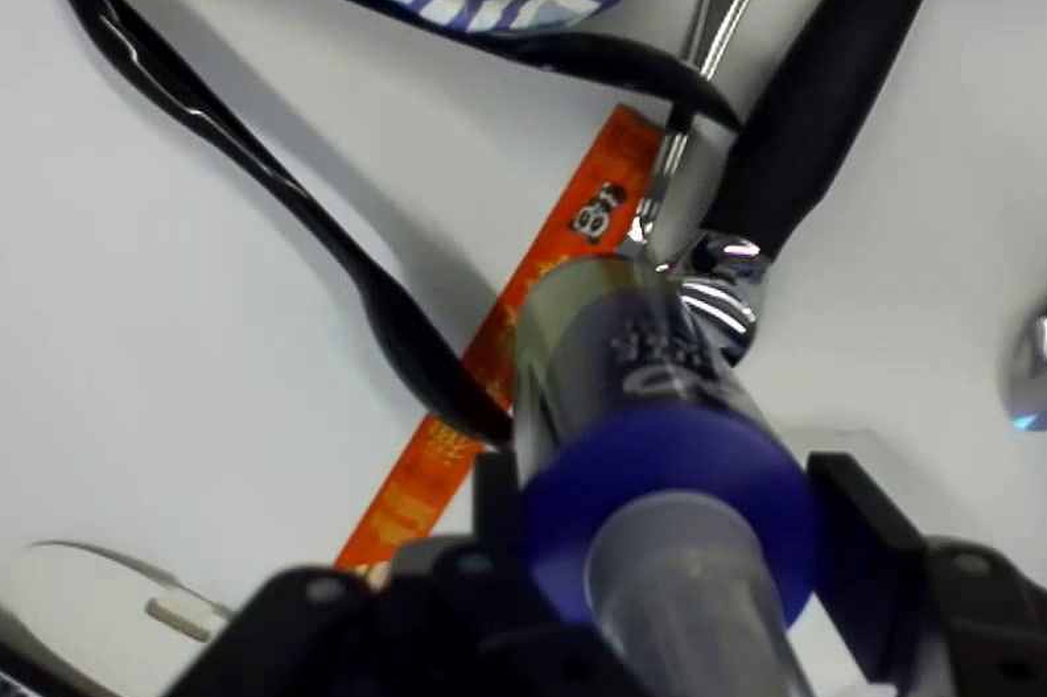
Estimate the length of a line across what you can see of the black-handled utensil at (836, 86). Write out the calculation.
Physical span ≈ 3.2 cm
Edges: (785, 59), (872, 106)
Span in pixels = √((872 - 785)² + (106 - 59)²) = 99 px
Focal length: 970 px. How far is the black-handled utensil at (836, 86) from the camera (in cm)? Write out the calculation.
Distance from the camera = focal length · physical span / span in pixels = 970 · 3.2 / 99 = 31.4 cm
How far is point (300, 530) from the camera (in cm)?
41.6
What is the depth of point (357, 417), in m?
0.397
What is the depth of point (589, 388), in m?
0.173
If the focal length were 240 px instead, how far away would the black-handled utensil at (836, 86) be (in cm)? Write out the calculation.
Distance from the camera = focal length · physical span / span in pixels = 240 · 3.2 / 99 = 7.8 cm
